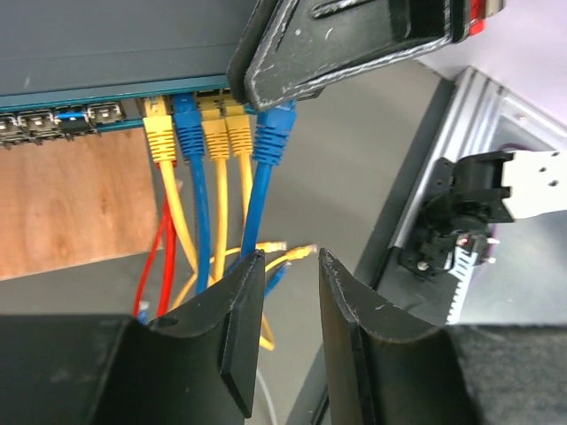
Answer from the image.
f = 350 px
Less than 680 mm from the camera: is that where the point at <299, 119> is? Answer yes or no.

yes

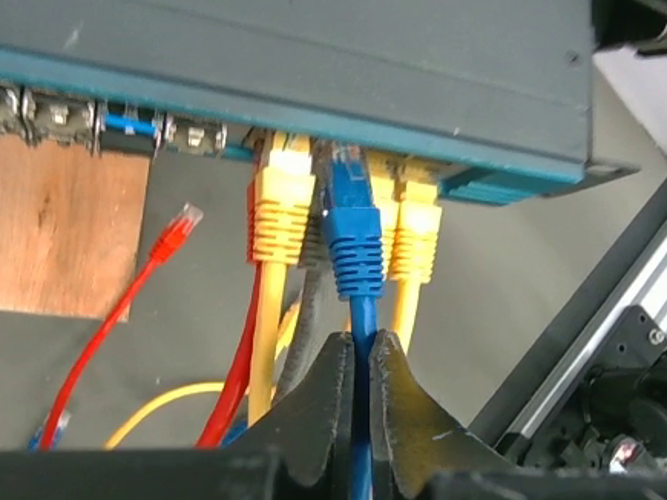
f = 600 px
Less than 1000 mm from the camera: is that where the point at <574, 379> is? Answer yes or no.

yes

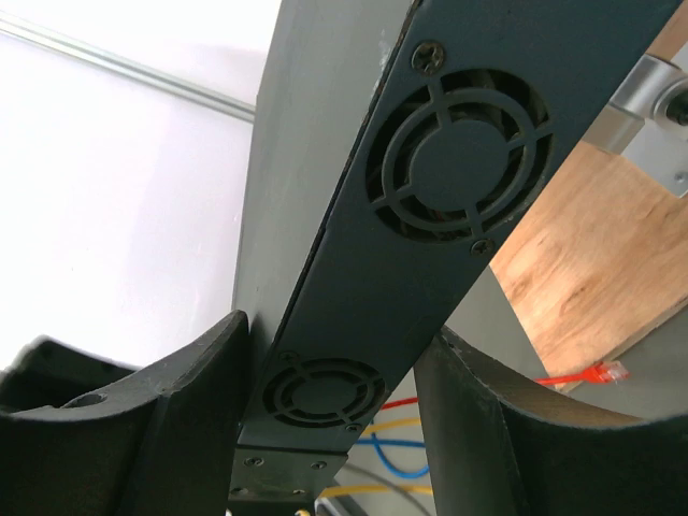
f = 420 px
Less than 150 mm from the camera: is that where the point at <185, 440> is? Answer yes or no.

yes

